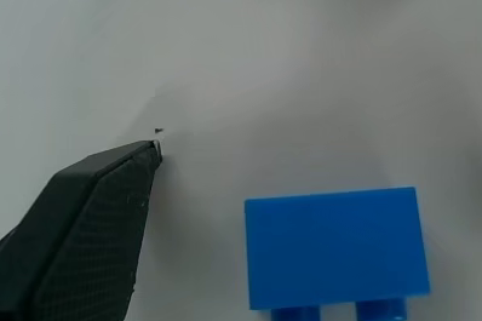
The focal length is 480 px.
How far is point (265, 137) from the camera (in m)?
0.103
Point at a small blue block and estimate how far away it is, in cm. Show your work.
Location: (334, 248)
Edge pixels: (247, 268), (426, 254)
Size in pixels = √((426 − 247)² + (268 − 254)²) = 180 px
Actual size ≈ 2.9 cm
Distance from the camera = focal length × actual size / size in pixels = 480 × 2.9 / 180 = 7.7 cm
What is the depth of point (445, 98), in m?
0.105
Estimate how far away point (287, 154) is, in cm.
10.2
